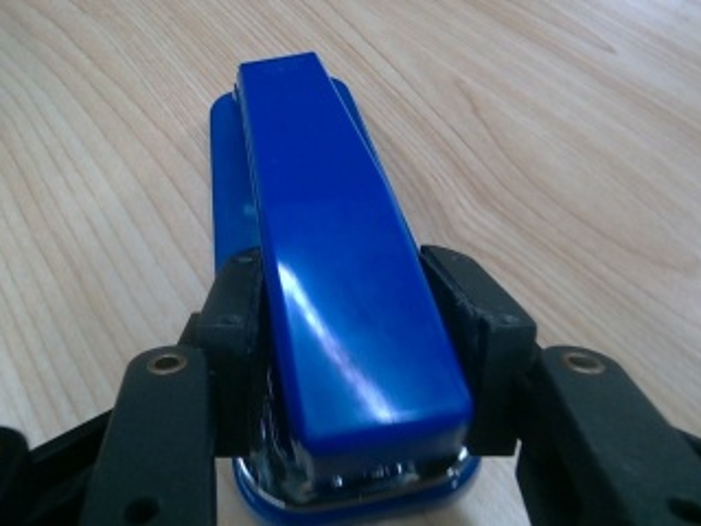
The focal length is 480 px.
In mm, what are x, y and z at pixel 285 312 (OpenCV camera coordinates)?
(-11, 8, 76)

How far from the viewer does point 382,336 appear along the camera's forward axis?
7.4 centimetres

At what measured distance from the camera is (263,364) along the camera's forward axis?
0.257ft

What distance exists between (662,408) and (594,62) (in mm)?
129

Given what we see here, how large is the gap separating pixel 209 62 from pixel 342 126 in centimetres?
10.5

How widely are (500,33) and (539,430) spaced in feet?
0.567

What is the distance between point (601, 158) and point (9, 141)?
0.205m

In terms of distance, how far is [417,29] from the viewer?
19.5cm

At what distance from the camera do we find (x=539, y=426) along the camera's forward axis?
0.069 metres

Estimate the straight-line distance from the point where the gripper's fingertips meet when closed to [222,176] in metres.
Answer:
0.062

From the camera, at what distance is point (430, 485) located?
3.49 inches

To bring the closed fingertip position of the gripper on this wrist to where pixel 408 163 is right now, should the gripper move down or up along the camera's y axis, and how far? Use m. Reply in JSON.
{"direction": "up", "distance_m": 0.039}

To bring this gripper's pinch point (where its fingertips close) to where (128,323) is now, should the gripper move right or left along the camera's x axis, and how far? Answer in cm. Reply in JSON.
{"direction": "left", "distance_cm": 6.1}

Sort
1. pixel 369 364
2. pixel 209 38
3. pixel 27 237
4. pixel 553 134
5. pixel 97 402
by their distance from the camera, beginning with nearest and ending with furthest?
pixel 369 364 < pixel 97 402 < pixel 27 237 < pixel 553 134 < pixel 209 38

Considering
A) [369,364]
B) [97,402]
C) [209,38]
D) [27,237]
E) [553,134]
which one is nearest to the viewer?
[369,364]

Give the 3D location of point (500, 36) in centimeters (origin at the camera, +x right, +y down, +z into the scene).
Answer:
(5.9, -9.0, 19.3)

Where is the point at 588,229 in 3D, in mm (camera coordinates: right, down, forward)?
(71, -10, 149)

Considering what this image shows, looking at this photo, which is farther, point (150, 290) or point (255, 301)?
point (150, 290)

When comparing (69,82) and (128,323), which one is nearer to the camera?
(128,323)

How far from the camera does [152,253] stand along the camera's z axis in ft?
0.460

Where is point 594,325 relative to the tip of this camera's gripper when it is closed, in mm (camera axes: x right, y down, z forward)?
(66, 10, 21)

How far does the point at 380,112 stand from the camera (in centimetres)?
17.1

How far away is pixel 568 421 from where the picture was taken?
0.061 metres

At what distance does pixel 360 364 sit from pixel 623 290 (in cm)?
10.1

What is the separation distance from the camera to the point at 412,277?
0.081 metres

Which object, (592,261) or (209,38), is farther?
(209,38)

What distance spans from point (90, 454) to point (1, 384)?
0.269 feet
